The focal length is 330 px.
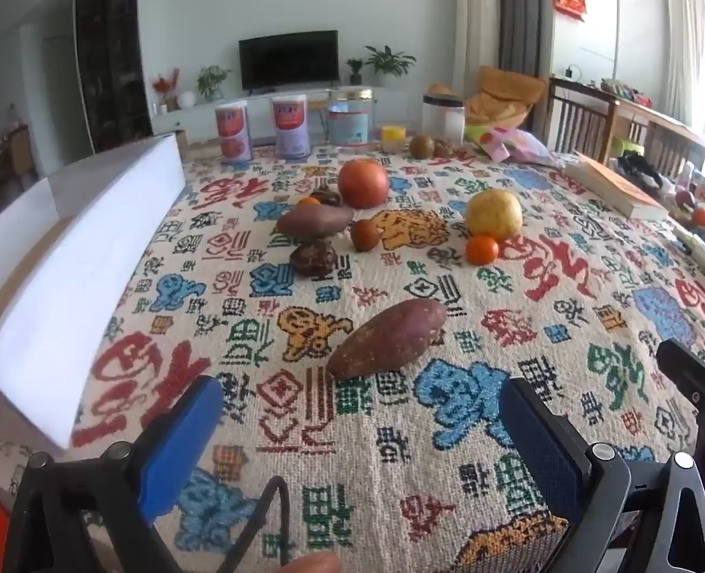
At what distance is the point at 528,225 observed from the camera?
0.383 m

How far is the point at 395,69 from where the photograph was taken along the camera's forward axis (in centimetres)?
245.1

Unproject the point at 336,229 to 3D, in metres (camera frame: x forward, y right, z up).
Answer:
(0.358, -0.018, 0.061)

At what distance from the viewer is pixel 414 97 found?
2675mm

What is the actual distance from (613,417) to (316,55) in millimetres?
3087

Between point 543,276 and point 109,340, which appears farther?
point 543,276

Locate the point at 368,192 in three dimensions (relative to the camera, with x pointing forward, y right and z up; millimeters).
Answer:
(397, 19, 115)

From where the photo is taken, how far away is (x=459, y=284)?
0.298m

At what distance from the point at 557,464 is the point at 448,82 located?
3283 millimetres

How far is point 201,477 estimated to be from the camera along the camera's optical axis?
0.163 m

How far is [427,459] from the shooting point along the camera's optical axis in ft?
0.569

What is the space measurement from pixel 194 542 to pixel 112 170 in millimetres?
460

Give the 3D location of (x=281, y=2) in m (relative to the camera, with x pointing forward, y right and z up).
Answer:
(2.053, -0.625, 2.434)

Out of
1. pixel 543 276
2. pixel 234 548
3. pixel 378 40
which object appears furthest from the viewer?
pixel 378 40

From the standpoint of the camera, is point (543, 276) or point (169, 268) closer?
point (543, 276)

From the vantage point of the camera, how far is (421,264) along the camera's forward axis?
325 mm

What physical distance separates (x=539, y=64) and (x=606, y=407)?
2.743 meters

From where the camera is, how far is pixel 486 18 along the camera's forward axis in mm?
1939

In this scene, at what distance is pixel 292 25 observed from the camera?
220.6 cm

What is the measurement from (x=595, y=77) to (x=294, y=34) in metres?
2.552

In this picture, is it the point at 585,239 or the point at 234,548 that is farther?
the point at 585,239

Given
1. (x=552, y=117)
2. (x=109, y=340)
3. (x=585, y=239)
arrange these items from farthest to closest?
1. (x=552, y=117)
2. (x=585, y=239)
3. (x=109, y=340)

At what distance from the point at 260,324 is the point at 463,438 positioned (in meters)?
0.176
